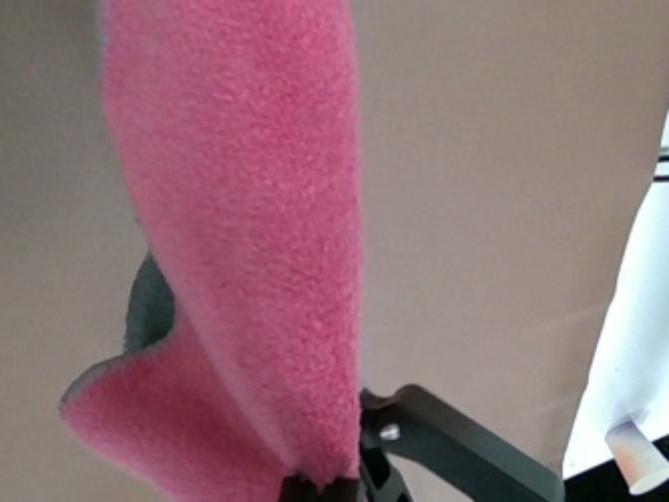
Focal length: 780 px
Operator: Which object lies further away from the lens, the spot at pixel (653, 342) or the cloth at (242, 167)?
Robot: the spot at pixel (653, 342)
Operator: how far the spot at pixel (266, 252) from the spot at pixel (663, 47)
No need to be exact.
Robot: 54 centimetres
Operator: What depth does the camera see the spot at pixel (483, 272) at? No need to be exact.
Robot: 71 centimetres
